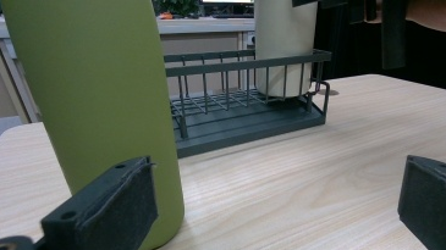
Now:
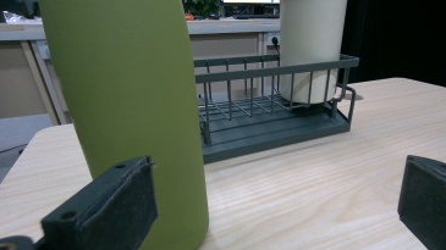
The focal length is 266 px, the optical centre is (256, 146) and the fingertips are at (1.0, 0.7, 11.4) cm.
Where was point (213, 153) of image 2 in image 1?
[189, 146]
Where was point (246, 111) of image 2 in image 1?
[222, 105]
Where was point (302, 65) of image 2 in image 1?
[276, 59]
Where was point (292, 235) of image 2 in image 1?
[267, 222]
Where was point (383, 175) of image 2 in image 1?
[355, 163]
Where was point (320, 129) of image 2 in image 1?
[297, 122]
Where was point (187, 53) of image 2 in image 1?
[157, 47]
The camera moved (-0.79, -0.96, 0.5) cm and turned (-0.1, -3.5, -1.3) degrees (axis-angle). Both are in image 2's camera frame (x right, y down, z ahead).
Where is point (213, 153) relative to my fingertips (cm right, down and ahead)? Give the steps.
In image 1: (189, 146)
Lens distortion: small
Without the rotation = (189, 146) rotated by (0.1, 3.5, 1.3) degrees = (206, 144)
Shift in y = 144 − 153 = -9 px, too small to triangulate
Depth by eye ≈ 31.0 cm
Right of the camera = (x − centre x) × depth / focal length = (213 − 256) × 31.0 / 266 = -5.0 cm
Down from the camera = (y − centre y) × depth / focal length = (153 − 146) × 31.0 / 266 = 0.8 cm
From the fingertips = (right, down, depth) − fingertips = (-5.0, 0.8, 31.0) − (1.0, 0.7, 11.4) = (-6.0, 0.1, 19.6) cm
Would closing now pinch that exact spot? no
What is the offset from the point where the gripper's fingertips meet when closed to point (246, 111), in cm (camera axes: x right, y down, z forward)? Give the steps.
In image 1: (222, 105)
Lens distortion: small
Without the rotation = (222, 105) rotated by (0.1, 3.5, 1.3) degrees = (239, 104)
Shift in x = 239 − 246 = -7 px, too small to triangulate
Depth by eye ≈ 34.4 cm
Right of the camera = (x − centre x) × depth / focal length = (246 − 256) × 34.4 / 266 = -1.3 cm
Down from the camera = (y − centre y) × depth / focal length = (111 − 146) × 34.4 / 266 = -4.5 cm
From the fingertips = (right, down, depth) − fingertips = (-1.3, -4.5, 34.4) − (1.0, 0.7, 11.4) = (-2.3, -5.2, 23.0) cm
Would closing now pinch that exact spot? no
